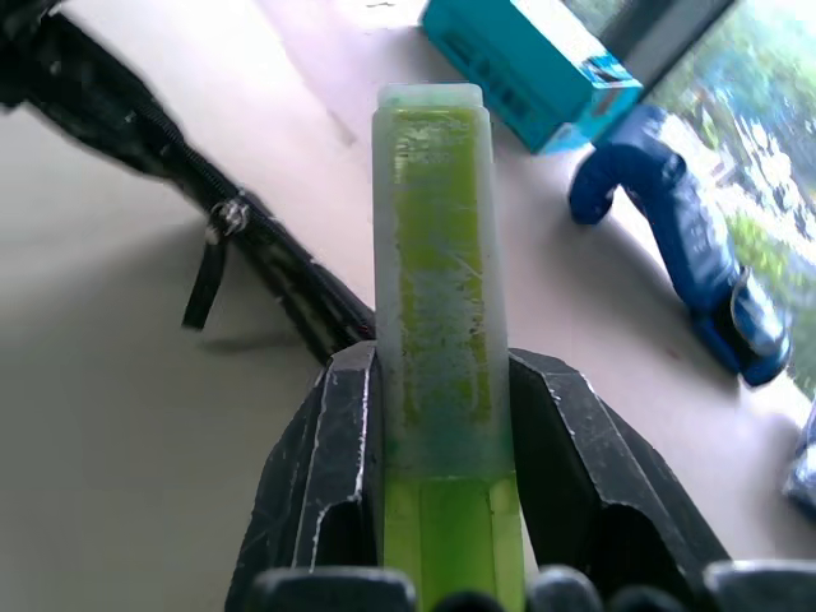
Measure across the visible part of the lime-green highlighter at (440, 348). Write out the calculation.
Real size ≈ 2.3 cm
Edge pixels: (377, 351), (506, 346)
Size in pixels = √((506 - 377)² + (351 - 346)²) = 129 px
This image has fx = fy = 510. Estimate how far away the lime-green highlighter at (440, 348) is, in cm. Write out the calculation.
Distance from the camera = focal length × real size / size in pixels = 510 × 2.3 / 129 = 9.1 cm
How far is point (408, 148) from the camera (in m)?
0.098
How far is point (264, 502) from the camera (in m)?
0.059
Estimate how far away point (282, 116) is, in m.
0.358
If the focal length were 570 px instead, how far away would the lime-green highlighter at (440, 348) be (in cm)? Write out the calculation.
Distance from the camera = focal length × real size / size in pixels = 570 × 2.3 / 129 = 10.2 cm
